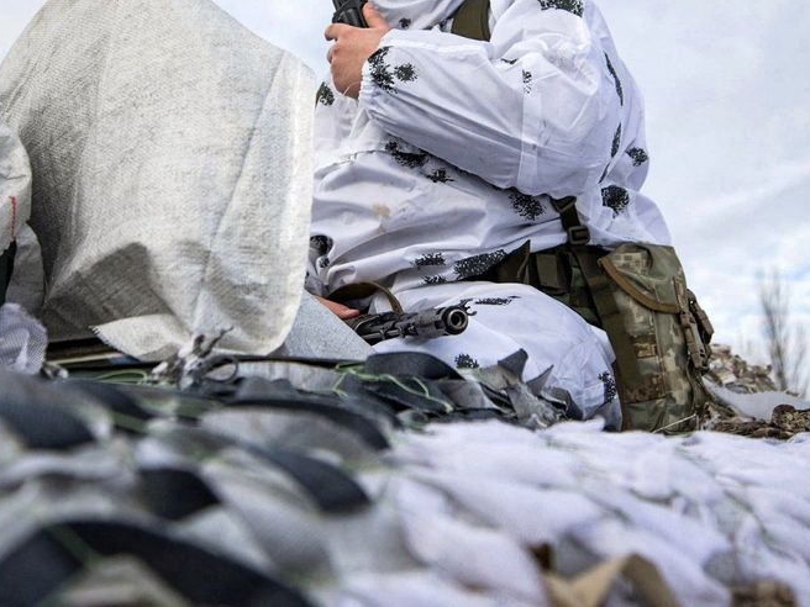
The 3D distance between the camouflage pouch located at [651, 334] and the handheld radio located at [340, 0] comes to 0.80 metres.
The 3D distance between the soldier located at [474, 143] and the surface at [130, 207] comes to 0.66 metres.
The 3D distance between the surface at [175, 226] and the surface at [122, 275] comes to 0.10 metres.
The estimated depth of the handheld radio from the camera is 2.56 metres.
